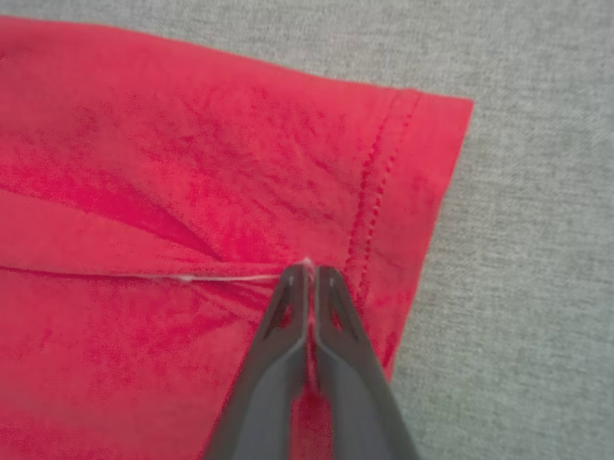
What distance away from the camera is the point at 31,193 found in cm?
12.7

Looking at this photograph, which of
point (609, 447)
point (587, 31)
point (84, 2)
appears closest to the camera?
point (609, 447)

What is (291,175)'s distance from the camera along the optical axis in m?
0.11

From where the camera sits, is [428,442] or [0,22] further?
[0,22]

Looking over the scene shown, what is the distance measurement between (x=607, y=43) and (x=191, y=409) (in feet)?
0.51

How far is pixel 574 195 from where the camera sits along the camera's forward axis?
0.358 feet

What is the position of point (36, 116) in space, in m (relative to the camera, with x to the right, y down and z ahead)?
(-0.085, -0.036, 0.124)

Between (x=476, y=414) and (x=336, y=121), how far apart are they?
83mm

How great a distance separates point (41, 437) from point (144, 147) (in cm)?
9.1

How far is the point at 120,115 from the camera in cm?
11.7

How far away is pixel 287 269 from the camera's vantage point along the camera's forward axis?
96 millimetres

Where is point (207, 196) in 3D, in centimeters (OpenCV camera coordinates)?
(-2.8, -0.9, 11.5)

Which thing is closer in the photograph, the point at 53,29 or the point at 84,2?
the point at 53,29

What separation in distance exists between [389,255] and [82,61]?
0.11 meters

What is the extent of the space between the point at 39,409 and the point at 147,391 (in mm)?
37

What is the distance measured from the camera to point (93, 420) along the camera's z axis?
11.3cm

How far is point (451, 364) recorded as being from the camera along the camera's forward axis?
0.11m

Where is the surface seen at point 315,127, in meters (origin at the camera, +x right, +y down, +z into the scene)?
(0.002, -0.026, 0.104)

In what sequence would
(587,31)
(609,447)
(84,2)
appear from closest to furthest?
(609,447), (587,31), (84,2)

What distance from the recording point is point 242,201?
11.4 centimetres

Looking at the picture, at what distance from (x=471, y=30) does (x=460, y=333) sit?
0.09m

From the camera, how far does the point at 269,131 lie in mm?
108

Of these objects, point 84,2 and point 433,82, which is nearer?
point 433,82
